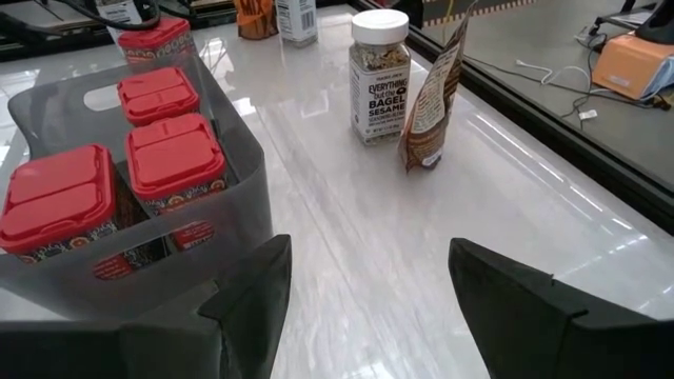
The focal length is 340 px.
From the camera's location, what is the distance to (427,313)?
0.689 feet

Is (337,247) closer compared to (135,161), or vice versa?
(135,161)

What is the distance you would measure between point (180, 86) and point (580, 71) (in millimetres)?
2917

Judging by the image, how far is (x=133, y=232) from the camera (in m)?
0.16

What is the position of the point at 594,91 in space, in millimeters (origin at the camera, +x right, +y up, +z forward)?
(1650, 653, 2186)

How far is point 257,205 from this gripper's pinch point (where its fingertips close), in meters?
0.11

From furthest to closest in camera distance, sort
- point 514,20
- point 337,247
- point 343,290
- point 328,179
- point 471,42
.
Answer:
point 514,20 → point 471,42 → point 328,179 → point 337,247 → point 343,290

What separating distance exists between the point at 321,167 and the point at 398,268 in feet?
0.40

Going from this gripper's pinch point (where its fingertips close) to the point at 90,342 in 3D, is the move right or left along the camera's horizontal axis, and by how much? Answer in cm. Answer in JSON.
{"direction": "left", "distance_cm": 3.6}

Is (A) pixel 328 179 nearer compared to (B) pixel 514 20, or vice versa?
(A) pixel 328 179

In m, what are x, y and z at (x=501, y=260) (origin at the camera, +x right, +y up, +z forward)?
(0.040, -0.017, 0.085)

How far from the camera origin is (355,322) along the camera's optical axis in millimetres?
208

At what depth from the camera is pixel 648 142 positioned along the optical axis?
1.80 m

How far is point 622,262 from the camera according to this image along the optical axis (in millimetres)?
230

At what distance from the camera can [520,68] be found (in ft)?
8.02

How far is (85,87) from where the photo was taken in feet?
0.90

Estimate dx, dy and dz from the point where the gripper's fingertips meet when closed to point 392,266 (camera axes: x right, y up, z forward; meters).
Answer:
(0.025, -0.034, 0.126)

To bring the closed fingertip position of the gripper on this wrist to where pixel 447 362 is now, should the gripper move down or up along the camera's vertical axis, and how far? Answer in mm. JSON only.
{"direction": "down", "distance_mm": 78}

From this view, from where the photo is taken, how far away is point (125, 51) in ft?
1.10

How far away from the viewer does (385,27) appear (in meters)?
0.25

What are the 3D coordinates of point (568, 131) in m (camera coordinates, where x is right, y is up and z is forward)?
(0.211, 0.056, 0.312)

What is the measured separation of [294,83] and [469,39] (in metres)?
2.90

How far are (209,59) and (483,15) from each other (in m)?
3.48

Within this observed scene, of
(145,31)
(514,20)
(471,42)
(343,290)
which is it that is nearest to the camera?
(343,290)

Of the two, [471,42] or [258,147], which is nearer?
[258,147]

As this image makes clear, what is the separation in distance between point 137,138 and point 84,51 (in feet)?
1.54

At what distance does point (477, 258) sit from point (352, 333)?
0.14 m
